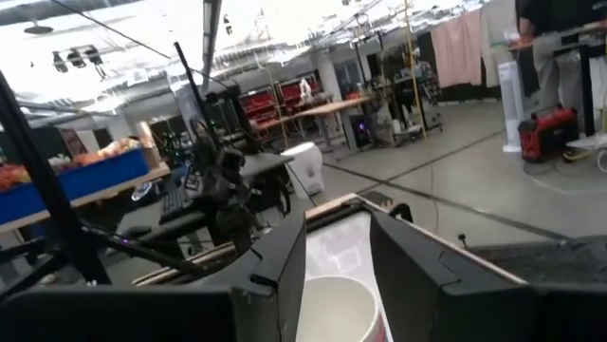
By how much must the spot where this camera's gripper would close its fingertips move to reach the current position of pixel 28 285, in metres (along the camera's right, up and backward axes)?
(-0.757, -0.278, -0.712)

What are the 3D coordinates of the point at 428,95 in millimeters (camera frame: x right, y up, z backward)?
(2324, 1513, -5886)

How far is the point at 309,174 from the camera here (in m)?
4.16

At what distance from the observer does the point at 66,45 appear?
462.5 cm

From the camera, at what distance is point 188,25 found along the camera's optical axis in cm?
466.6

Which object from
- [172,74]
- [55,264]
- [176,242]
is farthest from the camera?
[172,74]

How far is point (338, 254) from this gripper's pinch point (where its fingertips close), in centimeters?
69.1

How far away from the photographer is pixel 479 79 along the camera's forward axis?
5.59 m

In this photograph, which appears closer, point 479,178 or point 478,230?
point 478,230

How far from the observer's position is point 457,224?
2.48 metres

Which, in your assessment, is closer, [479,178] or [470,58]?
[479,178]

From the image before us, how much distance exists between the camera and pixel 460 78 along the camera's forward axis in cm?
581.2

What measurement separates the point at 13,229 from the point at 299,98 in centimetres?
494.4

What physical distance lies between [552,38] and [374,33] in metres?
3.24

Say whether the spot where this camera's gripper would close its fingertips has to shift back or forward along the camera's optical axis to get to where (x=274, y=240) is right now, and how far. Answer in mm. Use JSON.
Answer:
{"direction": "back", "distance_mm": 26}

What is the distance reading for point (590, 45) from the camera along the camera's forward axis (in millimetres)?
3228

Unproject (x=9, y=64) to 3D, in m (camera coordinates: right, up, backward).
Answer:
(-4.254, 1.577, -4.375)

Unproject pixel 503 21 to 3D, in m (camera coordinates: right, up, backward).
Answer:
(2.716, 2.118, -4.224)

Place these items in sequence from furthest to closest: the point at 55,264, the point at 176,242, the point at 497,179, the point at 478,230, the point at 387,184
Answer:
the point at 387,184
the point at 497,179
the point at 478,230
the point at 176,242
the point at 55,264

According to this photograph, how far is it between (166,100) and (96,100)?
3.512 feet

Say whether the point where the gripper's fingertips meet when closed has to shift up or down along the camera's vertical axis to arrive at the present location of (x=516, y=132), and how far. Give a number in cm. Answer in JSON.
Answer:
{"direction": "up", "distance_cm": 53.7}

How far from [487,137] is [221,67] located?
4615 millimetres

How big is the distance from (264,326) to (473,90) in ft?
22.88

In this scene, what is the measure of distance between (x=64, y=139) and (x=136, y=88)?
2804 millimetres

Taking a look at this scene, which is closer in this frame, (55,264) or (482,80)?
(55,264)

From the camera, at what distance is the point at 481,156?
12.619 ft

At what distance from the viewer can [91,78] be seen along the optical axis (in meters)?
4.90
